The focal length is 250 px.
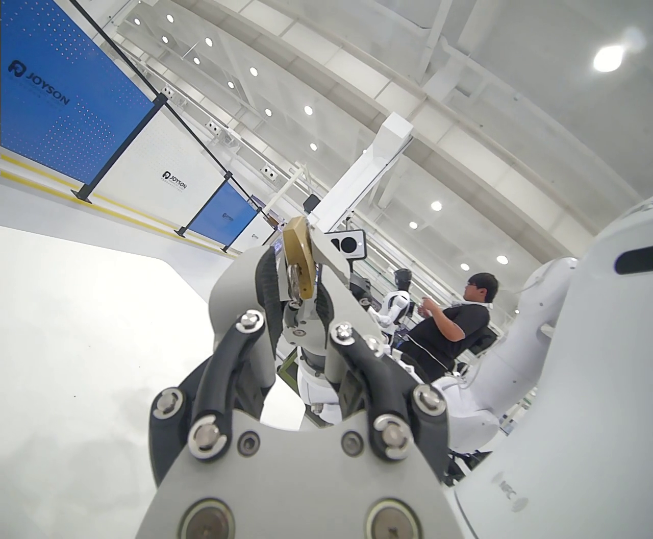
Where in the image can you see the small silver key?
[292,280]

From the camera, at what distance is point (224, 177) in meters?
3.334

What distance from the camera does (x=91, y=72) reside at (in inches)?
58.38

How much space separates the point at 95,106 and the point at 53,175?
2.066 ft

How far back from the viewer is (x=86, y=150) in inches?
71.50

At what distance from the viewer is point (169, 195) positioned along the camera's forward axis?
9.257 ft

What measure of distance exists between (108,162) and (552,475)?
2891 millimetres

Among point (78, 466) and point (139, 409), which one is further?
point (139, 409)

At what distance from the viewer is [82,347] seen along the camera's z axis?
0.308 metres

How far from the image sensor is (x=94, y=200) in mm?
2132

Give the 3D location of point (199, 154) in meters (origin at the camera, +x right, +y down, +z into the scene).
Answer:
(-1.248, -1.341, 2.738)

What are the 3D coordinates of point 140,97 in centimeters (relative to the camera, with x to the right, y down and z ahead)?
(-136.5, -141.2, 185.9)

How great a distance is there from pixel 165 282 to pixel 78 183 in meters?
2.195

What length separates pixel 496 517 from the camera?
168 millimetres

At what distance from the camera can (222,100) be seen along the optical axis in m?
5.942

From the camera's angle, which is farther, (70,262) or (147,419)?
(70,262)

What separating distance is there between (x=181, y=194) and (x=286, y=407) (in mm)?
3101

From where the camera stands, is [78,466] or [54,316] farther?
[54,316]
